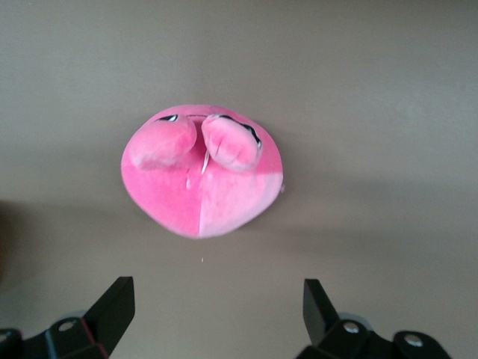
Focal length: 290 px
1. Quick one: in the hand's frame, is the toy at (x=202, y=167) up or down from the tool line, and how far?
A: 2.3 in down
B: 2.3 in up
B
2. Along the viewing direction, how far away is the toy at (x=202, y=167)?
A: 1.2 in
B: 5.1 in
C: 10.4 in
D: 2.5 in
C
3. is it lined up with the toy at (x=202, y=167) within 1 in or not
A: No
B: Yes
A
